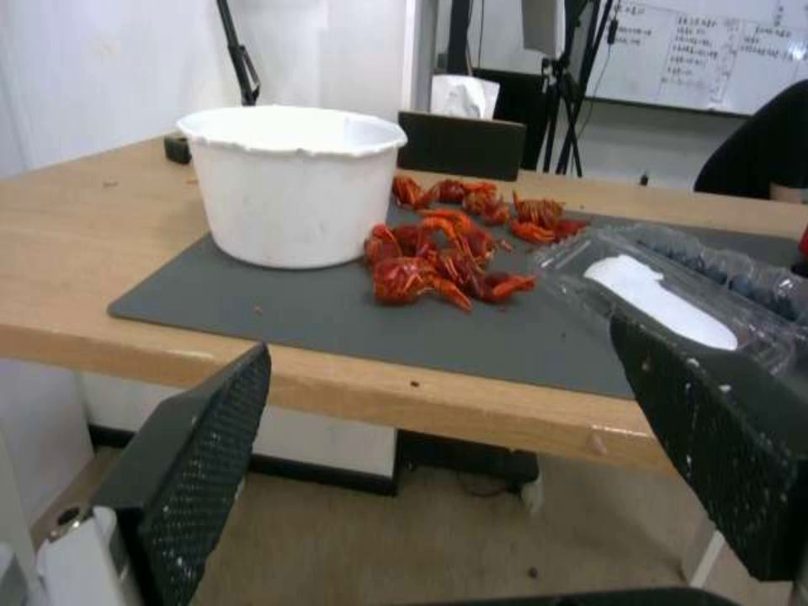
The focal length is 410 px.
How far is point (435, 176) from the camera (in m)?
0.760
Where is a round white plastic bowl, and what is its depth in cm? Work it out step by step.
Pixel: (295, 179)
Opposite edges: (199, 180), (389, 194)
Size in the image = √((389 − 199)² + (194 − 180)²) = 191 px
Real size ≈ 18.7 cm
Depth = focal length × real size ÷ size in the image = 410 × 18.7 ÷ 191 = 40.1 cm
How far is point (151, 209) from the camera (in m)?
0.543
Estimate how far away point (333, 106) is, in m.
0.854
